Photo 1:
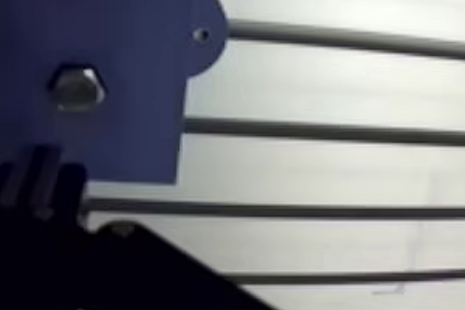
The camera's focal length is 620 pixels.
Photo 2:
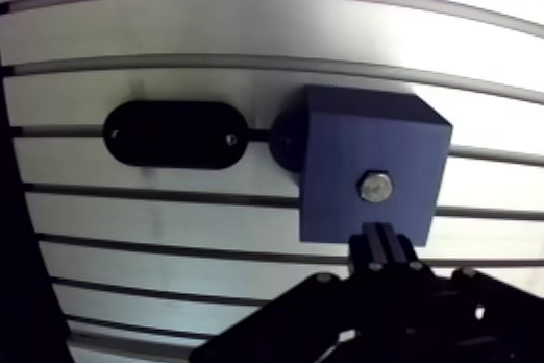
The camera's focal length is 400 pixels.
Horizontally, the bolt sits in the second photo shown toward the right.
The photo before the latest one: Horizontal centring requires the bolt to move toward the right.
